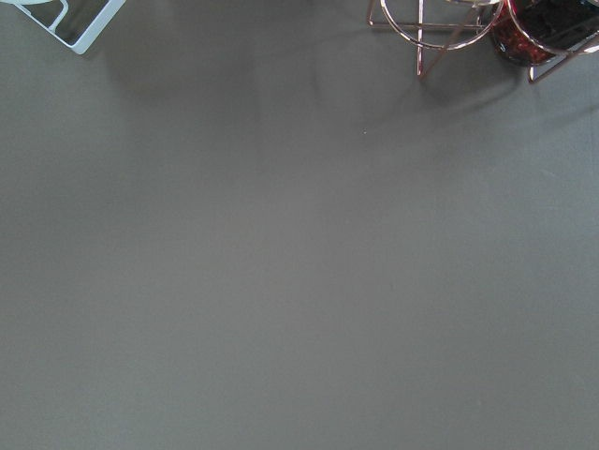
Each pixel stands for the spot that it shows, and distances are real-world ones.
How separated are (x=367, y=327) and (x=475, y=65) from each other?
230mm

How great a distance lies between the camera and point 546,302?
0.346 meters

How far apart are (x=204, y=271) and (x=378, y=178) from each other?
0.523 ft

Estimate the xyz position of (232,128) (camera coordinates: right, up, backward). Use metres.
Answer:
(-0.055, 0.080, -0.355)

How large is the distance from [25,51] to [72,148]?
0.092 meters

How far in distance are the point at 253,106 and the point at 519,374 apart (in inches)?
11.92

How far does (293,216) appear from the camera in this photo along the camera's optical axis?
1.155ft

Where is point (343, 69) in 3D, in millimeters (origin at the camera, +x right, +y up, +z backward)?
(35, 128, -355)

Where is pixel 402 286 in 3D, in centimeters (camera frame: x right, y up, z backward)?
(8.2, -4.7, -34.9)

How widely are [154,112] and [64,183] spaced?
9.4 centimetres

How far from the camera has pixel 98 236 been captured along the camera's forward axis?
1.163ft

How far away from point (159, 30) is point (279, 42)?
0.327ft

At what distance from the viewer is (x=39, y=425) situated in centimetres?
35.1

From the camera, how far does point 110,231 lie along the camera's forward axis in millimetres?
354

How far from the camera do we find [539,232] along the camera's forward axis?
1.142ft

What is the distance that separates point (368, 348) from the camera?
348 mm

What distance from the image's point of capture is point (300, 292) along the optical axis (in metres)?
0.350

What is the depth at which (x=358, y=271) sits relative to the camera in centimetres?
35.0
